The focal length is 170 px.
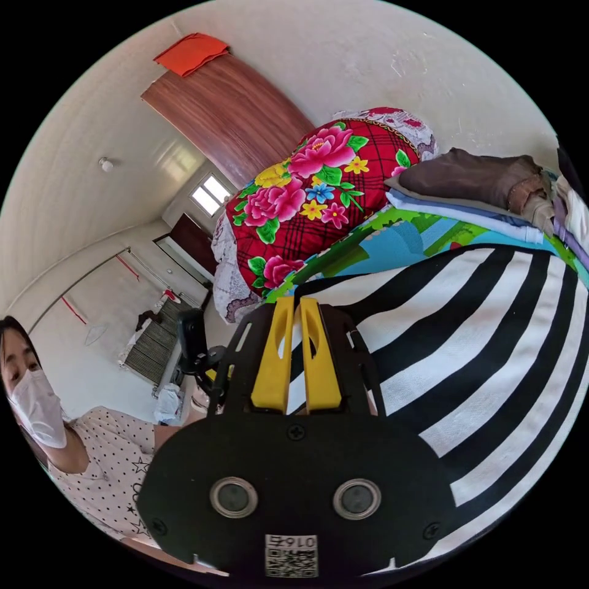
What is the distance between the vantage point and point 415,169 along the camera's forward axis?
1.233ft

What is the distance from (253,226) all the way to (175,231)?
225.40 inches

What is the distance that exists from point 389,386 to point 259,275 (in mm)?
504

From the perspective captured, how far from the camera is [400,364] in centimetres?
21.3

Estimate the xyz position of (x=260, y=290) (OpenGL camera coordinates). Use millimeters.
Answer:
(-131, 38, -613)

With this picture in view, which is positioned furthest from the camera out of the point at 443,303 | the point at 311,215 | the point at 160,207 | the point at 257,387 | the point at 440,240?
the point at 160,207

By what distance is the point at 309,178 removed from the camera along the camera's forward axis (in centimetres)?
59.1

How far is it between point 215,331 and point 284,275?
3.052 meters

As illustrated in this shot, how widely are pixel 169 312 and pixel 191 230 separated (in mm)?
2829

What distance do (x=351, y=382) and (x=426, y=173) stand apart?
628 millimetres

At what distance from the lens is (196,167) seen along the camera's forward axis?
3.863 meters

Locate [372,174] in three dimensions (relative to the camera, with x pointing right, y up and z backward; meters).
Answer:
(0.267, 0.442, -0.477)

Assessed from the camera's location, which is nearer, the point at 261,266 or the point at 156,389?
the point at 261,266

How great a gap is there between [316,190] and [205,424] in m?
0.689

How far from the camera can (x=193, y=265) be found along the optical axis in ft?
16.170

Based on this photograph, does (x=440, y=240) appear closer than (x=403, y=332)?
No

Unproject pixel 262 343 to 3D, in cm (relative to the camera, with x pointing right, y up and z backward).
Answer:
(-1.7, -2.1, -8.2)

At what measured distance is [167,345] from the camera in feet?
9.473

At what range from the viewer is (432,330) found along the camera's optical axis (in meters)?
0.207

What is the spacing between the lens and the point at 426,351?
197 mm

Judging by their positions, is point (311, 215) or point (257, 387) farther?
point (311, 215)

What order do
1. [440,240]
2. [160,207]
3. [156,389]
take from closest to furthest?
[440,240] < [156,389] < [160,207]

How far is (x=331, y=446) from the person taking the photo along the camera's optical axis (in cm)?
4.1
